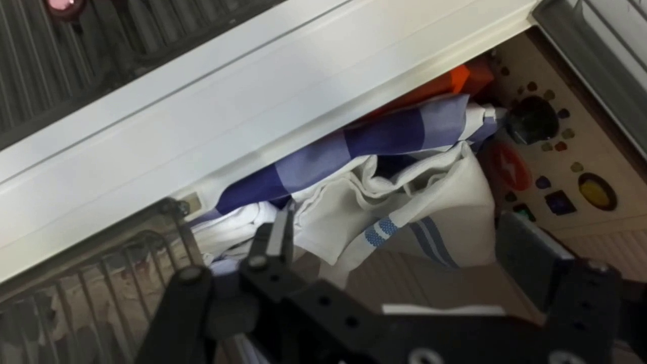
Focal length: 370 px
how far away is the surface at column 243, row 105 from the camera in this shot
Approx. 16.8 centimeters.
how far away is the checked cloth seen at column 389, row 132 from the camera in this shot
Approx. 20.5 centimeters.
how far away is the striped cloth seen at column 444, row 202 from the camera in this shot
Approx. 25.2 centimeters.
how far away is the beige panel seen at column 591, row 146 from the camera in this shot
Approx. 18.5 centimeters.
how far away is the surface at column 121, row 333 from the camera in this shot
Approx. 16.2 centimeters.
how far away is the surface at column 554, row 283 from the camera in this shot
Approx. 12.4 centimeters.
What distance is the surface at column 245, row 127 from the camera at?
Approx. 16.5 centimeters.
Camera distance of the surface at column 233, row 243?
Approx. 30.5 centimeters.
